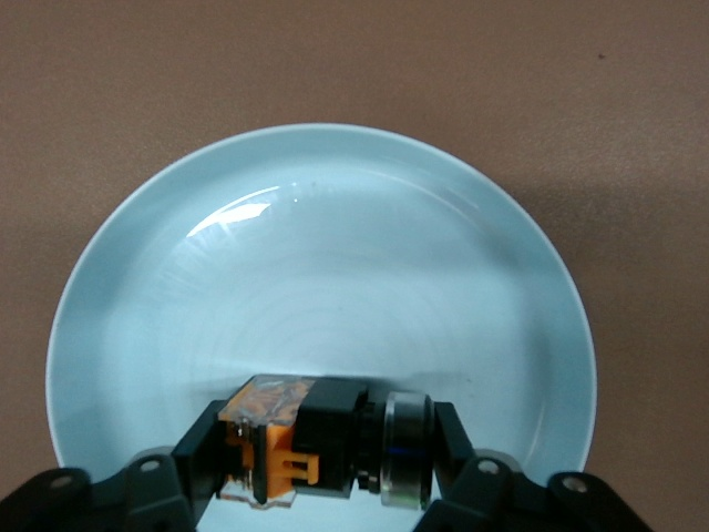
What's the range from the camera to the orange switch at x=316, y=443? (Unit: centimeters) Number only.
12.7

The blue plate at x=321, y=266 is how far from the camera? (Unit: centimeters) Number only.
15.2

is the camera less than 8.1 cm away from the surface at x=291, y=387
no

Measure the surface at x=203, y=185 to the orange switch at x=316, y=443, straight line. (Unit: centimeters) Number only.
8.9

